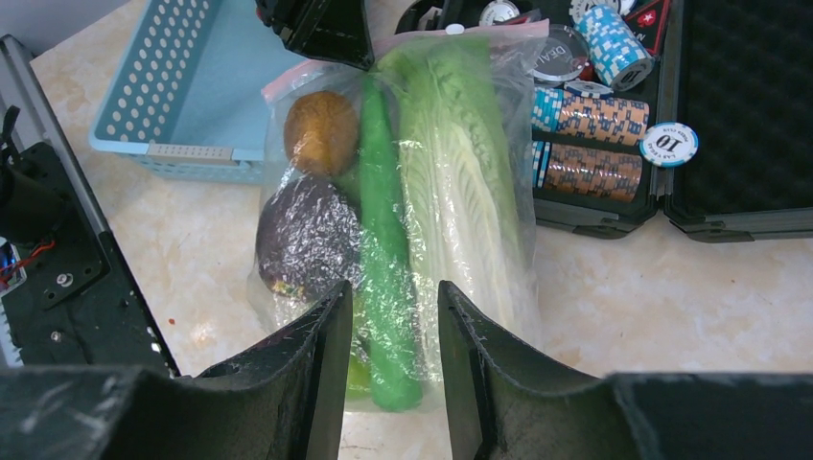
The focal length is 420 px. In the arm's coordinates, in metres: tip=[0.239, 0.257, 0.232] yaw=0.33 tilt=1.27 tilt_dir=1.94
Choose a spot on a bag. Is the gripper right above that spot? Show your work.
Bag: pixel (396, 213)
Going straight down, the gripper lands at: (417, 336)
Error right in the picture ≈ -0.012 m
Error up in the picture ≈ 0.075 m
Picture right, in the arm's axes = (cos(yaw), sin(yaw)) = (cos(0.33), sin(0.33)) = (0.946, 0.324)
Picture up, in the arm's axes = (-sin(yaw), cos(yaw)) = (-0.324, 0.946)
Move = error right × picture right + error up × picture up = -0.012 × (0.946, 0.324) + 0.075 × (-0.324, 0.946) = (-0.036, 0.067) m
Target = tip + move = (0.239, 0.257) + (-0.036, 0.067) = (0.203, 0.324) m
Distance to move = √((-0.036)² + 0.067²) = 0.076 m
Lined up (within 0.02 m)? 0.076 ≥ 0.02, so no
